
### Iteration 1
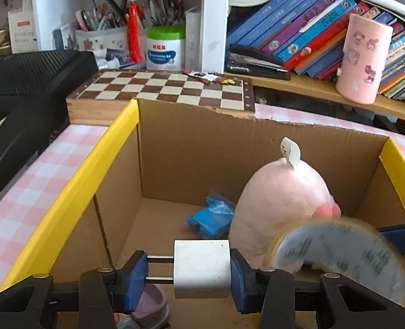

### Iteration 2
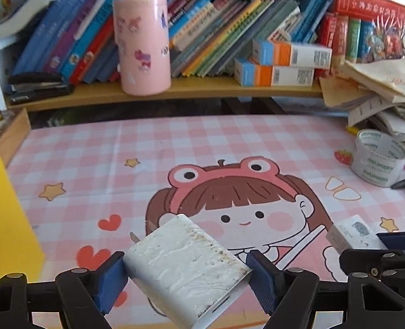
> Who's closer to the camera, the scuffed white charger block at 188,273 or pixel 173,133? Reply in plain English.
Looking at the scuffed white charger block at 188,273 and pixel 173,133, what sits nearer the lens is the scuffed white charger block at 188,273.
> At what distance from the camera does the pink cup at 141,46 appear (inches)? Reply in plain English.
The camera's distance to the pink cup at 141,46 comes out to 16.6 in.
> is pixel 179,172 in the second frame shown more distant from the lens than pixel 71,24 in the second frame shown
no
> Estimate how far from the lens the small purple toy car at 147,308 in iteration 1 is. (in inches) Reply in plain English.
The estimated depth of the small purple toy car at 147,308 in iteration 1 from the camera is 6.9 in.
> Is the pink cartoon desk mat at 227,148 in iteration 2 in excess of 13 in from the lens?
yes
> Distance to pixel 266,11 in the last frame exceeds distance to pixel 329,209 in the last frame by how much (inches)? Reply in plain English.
Measured from the camera, pixel 266,11 in the last frame sits behind pixel 329,209 in the last frame by 7.1 in.
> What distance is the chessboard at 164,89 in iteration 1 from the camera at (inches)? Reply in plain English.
The chessboard at 164,89 in iteration 1 appears at a camera distance of 17.5 in.
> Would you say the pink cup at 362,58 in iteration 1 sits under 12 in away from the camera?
no
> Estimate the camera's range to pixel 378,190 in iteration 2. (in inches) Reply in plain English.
From where the picture was taken, pixel 378,190 in iteration 2 is about 13.3 in away.
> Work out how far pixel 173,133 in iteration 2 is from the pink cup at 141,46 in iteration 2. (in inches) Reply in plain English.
In the real scene, pixel 173,133 in iteration 2 and the pink cup at 141,46 in iteration 2 are separated by 5.7 in, point to point.
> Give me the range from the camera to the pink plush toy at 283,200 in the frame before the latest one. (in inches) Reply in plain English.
Seen from the camera, the pink plush toy at 283,200 in the frame before the latest one lies at a depth of 7.4 in.
